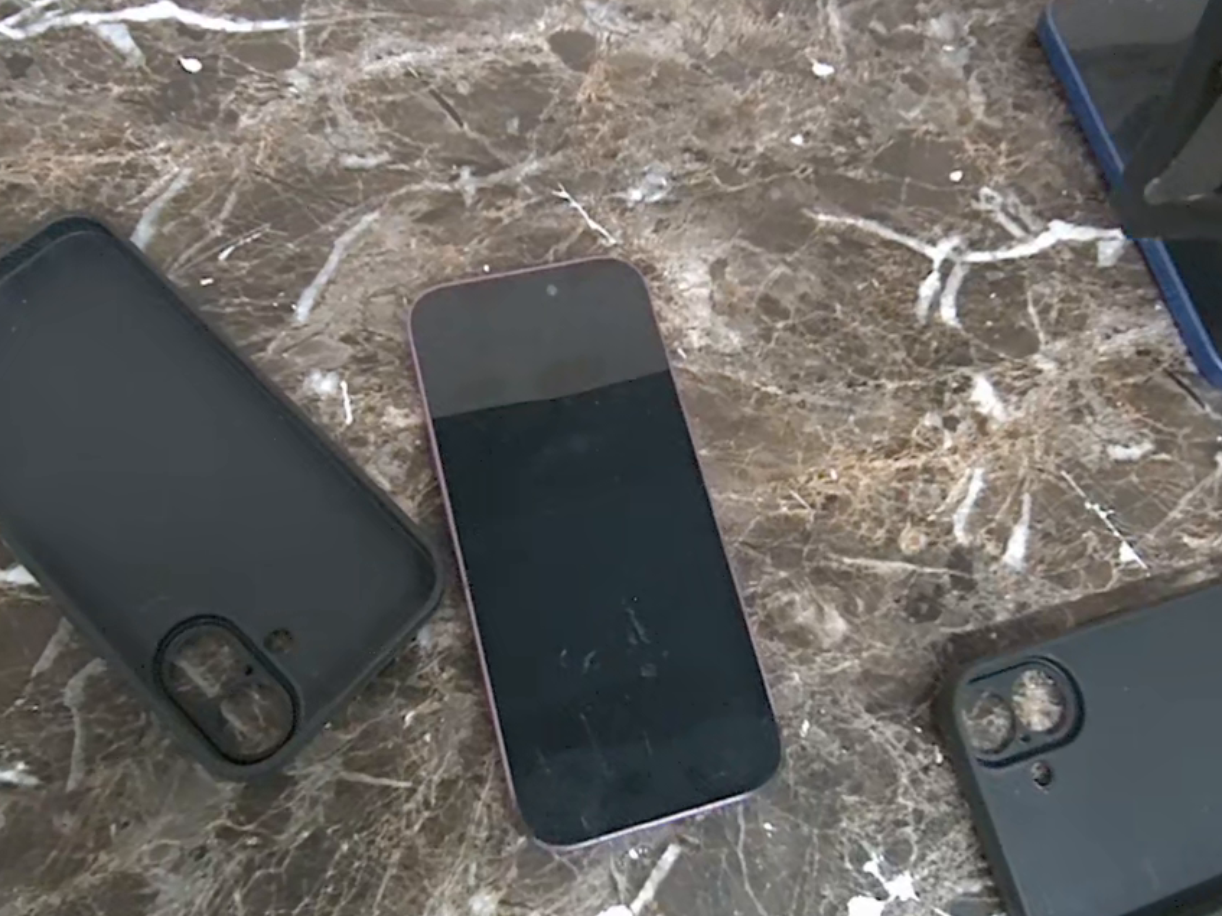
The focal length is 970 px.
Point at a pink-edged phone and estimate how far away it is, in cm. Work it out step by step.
Pixel: (598, 554)
Endpoints: (516, 271), (661, 821)
Span in the image = sqrt((661 - 516)^2 + (821 - 271)^2) = 569 px
Physical span: about 14.6 cm
Distance from the camera = focal length * physical span / span in the image = 970 * 14.6 / 569 = 24.9 cm
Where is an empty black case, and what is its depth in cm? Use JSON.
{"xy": [153, 495], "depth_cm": 25.3}
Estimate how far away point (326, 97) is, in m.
0.303
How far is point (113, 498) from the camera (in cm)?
25.1
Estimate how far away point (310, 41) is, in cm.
30.9
